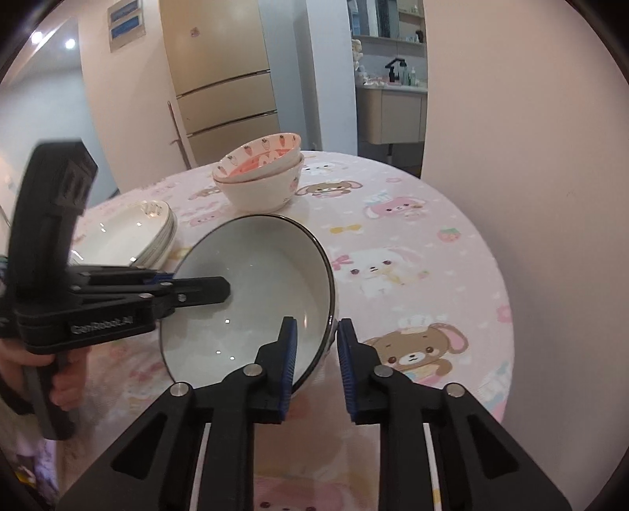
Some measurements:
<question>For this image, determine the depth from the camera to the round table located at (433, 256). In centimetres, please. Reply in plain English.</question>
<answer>The round table located at (433, 256) is at a depth of 22.5 cm.</answer>
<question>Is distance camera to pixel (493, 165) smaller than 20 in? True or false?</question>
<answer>True</answer>
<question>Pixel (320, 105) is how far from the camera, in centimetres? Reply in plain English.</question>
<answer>Measured from the camera, pixel (320, 105) is 121.4 cm away.</answer>
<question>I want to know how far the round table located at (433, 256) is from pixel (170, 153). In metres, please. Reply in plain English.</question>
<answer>Measured in 3D, the distance from the round table located at (433, 256) to pixel (170, 153) is 1.951 m.</answer>
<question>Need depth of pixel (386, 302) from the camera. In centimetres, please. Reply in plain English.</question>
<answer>In camera coordinates, pixel (386, 302) has a depth of 19.3 cm.</answer>
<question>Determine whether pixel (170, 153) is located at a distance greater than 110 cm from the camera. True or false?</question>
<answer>True</answer>
